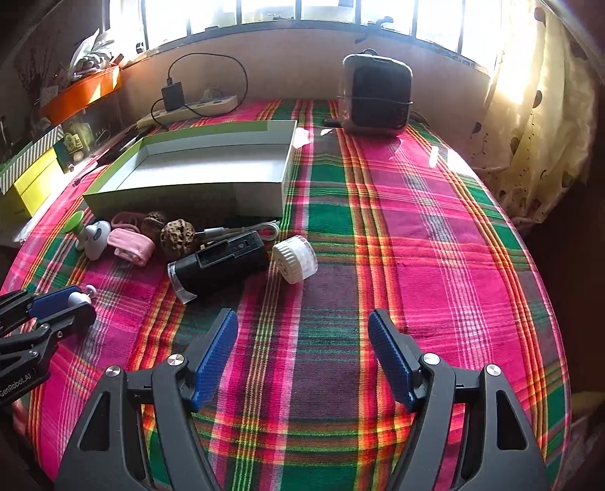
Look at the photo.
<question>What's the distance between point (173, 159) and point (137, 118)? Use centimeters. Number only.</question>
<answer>47.7</answer>
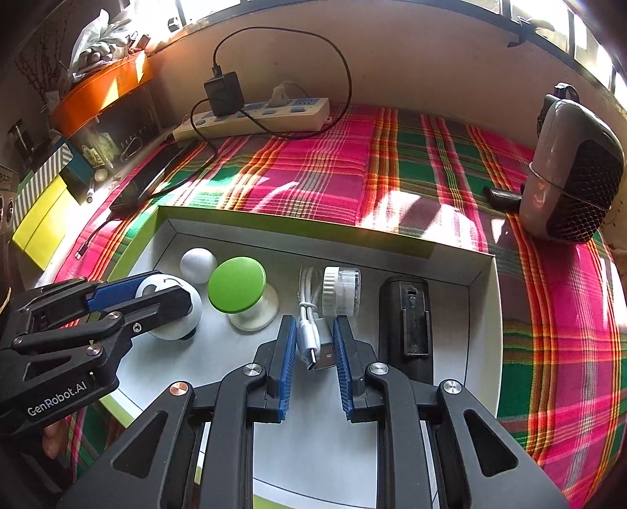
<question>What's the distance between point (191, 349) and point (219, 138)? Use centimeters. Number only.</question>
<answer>30.2</answer>
